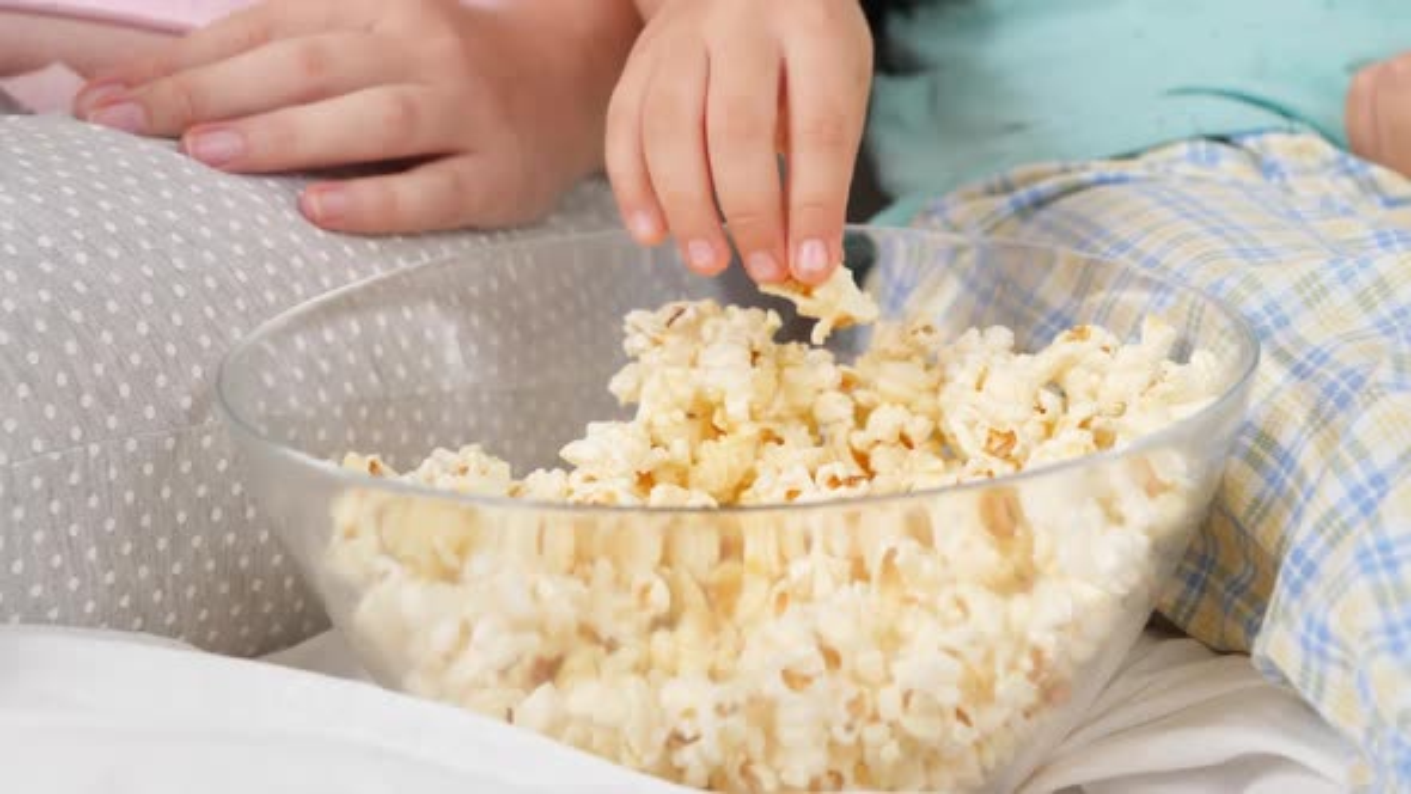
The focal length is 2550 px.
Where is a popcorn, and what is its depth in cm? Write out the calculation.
Position in the image: (828, 302)
Opposite edges: (761, 290), (876, 312)
Size in pixels = sqrt((876 - 761)**2 + (312 - 290)**2) = 117 px
Actual size ~ 2.9 cm
Distance = focal length * actual size / size in pixels = 2550 * 2.9 / 117 = 63.2 cm
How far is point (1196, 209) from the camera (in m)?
0.747
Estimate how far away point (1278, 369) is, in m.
0.650
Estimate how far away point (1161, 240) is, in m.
0.735
